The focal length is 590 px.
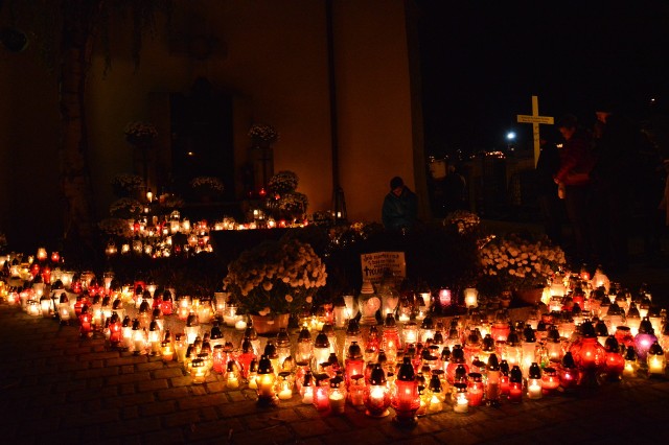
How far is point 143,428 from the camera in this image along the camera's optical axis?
141 inches

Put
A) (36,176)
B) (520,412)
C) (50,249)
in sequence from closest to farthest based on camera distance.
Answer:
(520,412) < (50,249) < (36,176)

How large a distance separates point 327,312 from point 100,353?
2.04 m

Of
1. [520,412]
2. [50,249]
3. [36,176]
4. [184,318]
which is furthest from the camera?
[36,176]

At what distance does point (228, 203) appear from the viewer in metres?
12.4

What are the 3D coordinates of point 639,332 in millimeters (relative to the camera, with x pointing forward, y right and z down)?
(4402, 2270, 821)

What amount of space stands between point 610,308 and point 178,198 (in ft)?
28.2

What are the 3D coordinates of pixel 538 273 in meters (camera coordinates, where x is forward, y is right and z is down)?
(5.44, 1.88, 0.47)

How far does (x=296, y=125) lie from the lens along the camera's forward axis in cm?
1375

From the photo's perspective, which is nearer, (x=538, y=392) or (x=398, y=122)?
(x=538, y=392)

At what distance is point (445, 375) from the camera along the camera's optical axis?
395 centimetres

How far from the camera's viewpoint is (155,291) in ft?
18.7

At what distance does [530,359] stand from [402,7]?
442 inches

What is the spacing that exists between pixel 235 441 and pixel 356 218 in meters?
10.6

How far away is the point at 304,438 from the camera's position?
3.39 m

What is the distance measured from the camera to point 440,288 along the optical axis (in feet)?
17.5

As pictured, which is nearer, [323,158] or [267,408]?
[267,408]

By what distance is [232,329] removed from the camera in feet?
16.1

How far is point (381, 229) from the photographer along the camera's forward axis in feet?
20.8

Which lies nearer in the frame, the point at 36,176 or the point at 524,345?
the point at 524,345

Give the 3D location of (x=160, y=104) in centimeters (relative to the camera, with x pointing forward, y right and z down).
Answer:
(1266, -373, -252)

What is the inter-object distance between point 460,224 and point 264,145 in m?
5.89

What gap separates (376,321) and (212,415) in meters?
1.72
